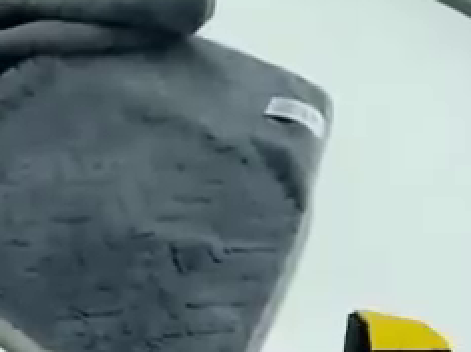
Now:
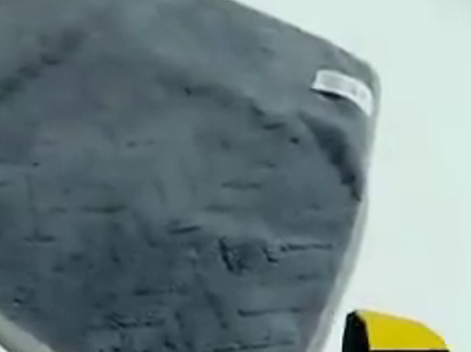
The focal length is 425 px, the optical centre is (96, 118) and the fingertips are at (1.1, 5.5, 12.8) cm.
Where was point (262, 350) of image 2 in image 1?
[207, 337]
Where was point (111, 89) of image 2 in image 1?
[80, 118]
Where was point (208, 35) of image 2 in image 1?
[170, 69]
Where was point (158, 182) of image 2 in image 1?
[118, 197]
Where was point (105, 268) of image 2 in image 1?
[72, 268]
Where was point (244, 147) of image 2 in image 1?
[197, 168]
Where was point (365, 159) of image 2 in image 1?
[310, 174]
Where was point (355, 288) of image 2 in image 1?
[296, 286]
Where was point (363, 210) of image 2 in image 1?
[307, 219]
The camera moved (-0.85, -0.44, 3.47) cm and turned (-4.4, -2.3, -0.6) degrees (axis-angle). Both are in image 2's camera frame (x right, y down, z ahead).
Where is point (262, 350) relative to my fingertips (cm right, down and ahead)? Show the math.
Same point in image 1: (207, 337)
Lens distortion: too large to triangulate
Estimated depth ≈ 13.7 cm
Right of the camera ≈ 6.4 cm
Down from the camera ≈ 9.0 cm
Offset = (right, down, depth) - fingertips = (6.4, 9.0, 13.7) - (1.1, 5.5, 12.8) = (5.3, 3.5, 0.9) cm
Between the fingers? no
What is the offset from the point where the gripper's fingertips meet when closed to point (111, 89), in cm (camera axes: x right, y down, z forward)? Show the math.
Same point in image 1: (80, 118)
Lens distortion: small
With the camera's turn undone = (80, 118) rotated by (4.4, 2.3, 0.6) degrees = (97, 85)
Shift in x = 97 - 111 = -14 px
Pixels from centre = 97 - 96 = 1 px
Depth = (focal length * move right - pixels from centre * move ahead) / shift = (425 * (-0.85) - 1 * 3.47) / (-14) = (-361.25 - 3.47) / (-14) = -364.72 / (-14) = 26.1 cm
Right of the camera = (x - centre x) * depth / focal length = (111 - 96) * 26.1 / 425 = 0.9 cm
Down from the camera = (y - centre y) * depth / focal length = (89 - 118) * 26.1 / 425 = -1.8 cm
Offset = (right, down, depth) - fingertips = (0.9, -1.8, 26.1) - (1.1, 5.5, 12.8) = (-0.2, -7.3, 13.3) cm
Between the fingers? no
